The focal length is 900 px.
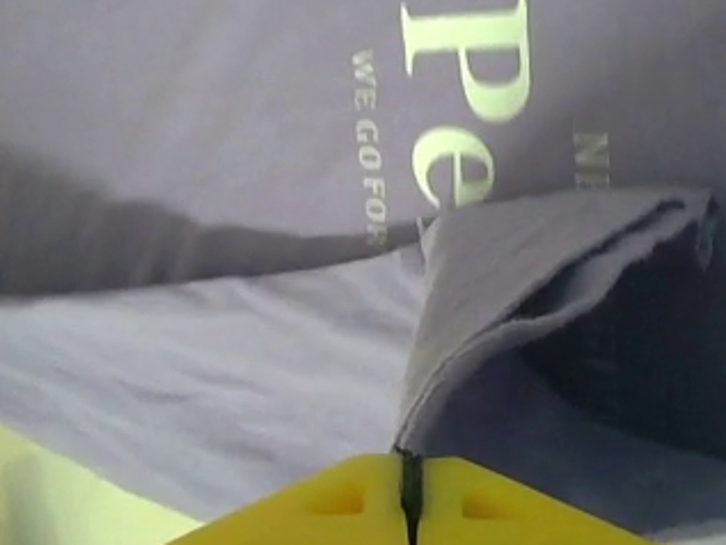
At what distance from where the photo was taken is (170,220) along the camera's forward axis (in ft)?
1.301

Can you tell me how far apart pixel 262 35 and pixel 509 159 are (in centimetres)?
11.3

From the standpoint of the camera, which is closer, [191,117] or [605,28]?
[605,28]

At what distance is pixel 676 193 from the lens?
228mm

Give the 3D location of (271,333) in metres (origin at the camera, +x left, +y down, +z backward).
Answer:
(0.034, 0.022, -0.344)

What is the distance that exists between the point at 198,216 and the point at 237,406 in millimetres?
80

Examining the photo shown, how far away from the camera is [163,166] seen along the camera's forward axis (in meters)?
0.390

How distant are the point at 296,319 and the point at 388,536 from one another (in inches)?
10.23

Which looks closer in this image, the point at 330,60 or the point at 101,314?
the point at 330,60

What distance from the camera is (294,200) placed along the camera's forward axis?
0.340m

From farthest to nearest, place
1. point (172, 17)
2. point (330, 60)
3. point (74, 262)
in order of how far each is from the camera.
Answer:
point (74, 262)
point (172, 17)
point (330, 60)

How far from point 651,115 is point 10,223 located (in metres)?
0.376

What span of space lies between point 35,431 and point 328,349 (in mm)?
233

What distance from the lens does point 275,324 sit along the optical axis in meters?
0.340

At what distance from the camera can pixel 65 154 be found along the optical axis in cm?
44.2

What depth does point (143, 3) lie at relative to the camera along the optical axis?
370 mm

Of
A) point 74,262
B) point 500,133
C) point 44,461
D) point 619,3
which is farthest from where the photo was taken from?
point 44,461

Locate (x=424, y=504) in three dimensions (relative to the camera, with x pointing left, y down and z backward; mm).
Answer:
(-5, 20, -81)

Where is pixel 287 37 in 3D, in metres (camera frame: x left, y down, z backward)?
(0.027, -0.085, -0.320)

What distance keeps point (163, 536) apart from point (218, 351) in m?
0.149

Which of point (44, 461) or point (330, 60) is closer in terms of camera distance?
point (330, 60)

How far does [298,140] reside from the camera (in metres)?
0.330

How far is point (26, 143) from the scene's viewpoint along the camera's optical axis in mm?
465
